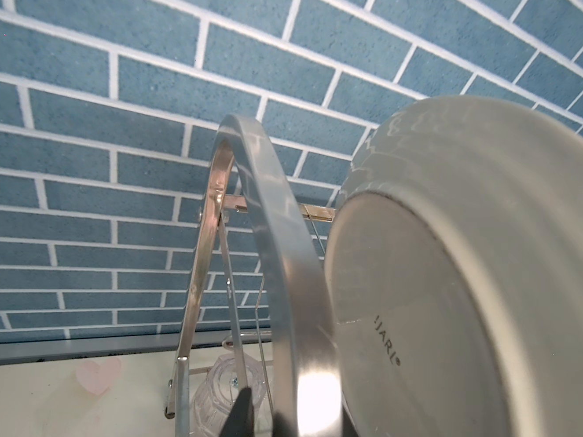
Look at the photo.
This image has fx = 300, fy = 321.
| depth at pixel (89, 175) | 284 mm. |
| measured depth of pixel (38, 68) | 221 mm. |
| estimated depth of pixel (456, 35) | 298 mm. |
